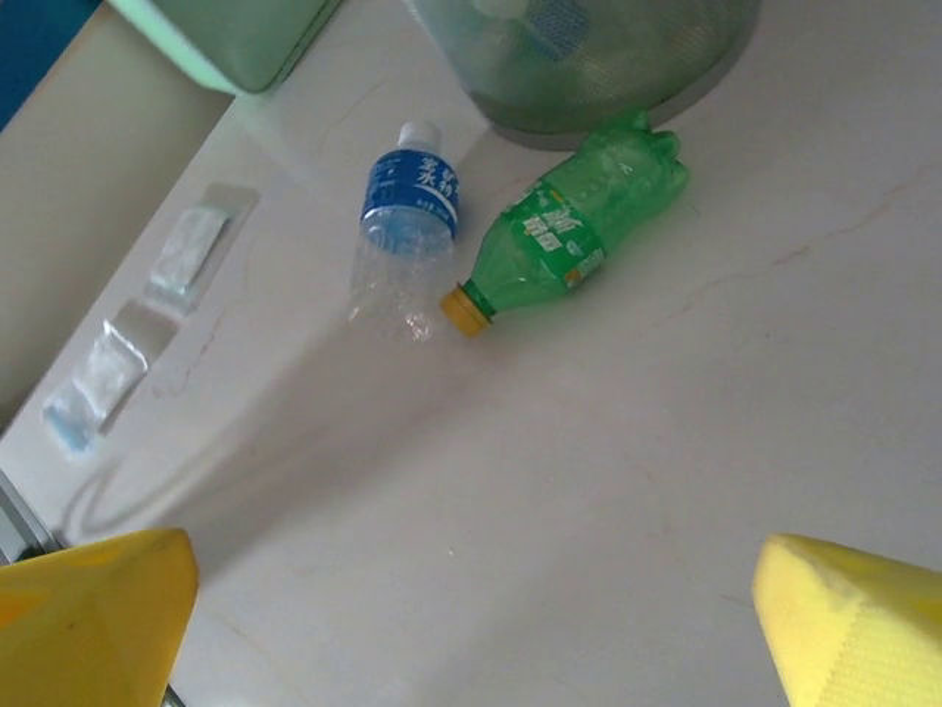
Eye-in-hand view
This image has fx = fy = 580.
If the gripper were to line up with the green bottle at (548, 242), would it shift left or right? Answer: right
How far is the blue-capped bottle at (404, 264) displaced sideways from the gripper fingers? I need it in cm. Answer: left by 4.5 centimeters
Determine the axial distance between the fingertips and the blue-capped bottle at (404, 264). I need it in cm. Answer: about 28.5 centimeters
How much further along its pointing direction must the tool tip go to reach the level of the green bottle at (548, 242)? I need it in cm. Answer: about 24.1 centimeters
